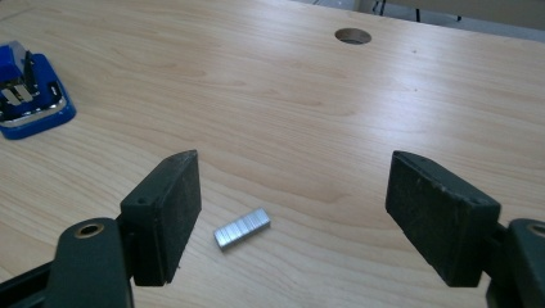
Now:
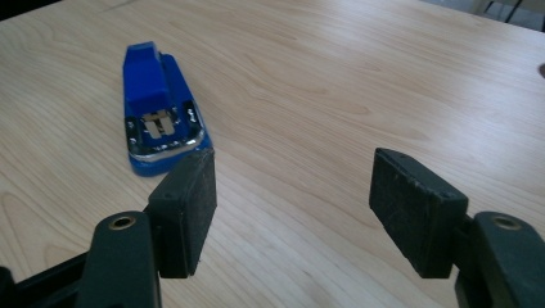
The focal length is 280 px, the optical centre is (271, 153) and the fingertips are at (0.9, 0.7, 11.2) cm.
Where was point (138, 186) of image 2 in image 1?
[9, 147]
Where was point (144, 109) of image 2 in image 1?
out of view
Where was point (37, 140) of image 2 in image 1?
out of view
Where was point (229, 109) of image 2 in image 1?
[93, 87]
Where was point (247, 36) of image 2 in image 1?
[116, 35]
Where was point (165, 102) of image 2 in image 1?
[15, 72]
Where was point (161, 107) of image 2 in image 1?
[12, 76]
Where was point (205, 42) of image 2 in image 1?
[76, 43]
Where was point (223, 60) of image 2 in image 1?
[91, 54]
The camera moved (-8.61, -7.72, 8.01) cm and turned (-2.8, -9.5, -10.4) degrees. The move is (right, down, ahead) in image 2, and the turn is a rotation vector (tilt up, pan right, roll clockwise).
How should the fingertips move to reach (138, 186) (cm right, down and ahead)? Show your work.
Same point in image 1: (9, 147)
Lens distortion: small
Without the rotation = (9, 147) rotated by (2.8, 9.5, 10.4) degrees = (89, 97)
Shift in y = 97 - 186 = -89 px
Pixels from centre = 97 - 153 = -56 px
Depth = (focal length * move down - pixels from centre * move ahead) / shift = (280 * (-7.72) - (-56) * 8.01) / (-89) = (-2161.6 - (-448.56)) / (-89) = -1713.04 / (-89) = 19.2 cm
Right of the camera = (x - centre x) * depth / focal length = (138 - 271) * 19.2 / 280 = -9.1 cm
Down from the camera = (y - centre y) * depth / focal length = (186 - 153) * 19.2 / 280 = 2.3 cm
Offset = (right, down, depth) - fingertips = (-9.1, 2.3, 19.2) - (0.9, 0.7, 11.2) = (-10.0, 1.6, 8.0) cm
Between the fingers? no
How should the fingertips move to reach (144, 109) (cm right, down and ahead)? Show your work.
Same point in image 1: out of view, so can't triangulate
Depth ≈ 16.3 cm
Right of the camera = (x - centre x) * depth / focal length = (144 - 271) * 16.3 / 280 = -7.4 cm
Down from the camera = (y - centre y) * depth / focal length = (109 - 153) * 16.3 / 280 = -2.6 cm
Offset = (right, down, depth) - fingertips = (-7.4, -2.6, 16.3) - (0.9, 0.7, 11.2) = (-8.3, -3.3, 5.1) cm
Between the fingers? no
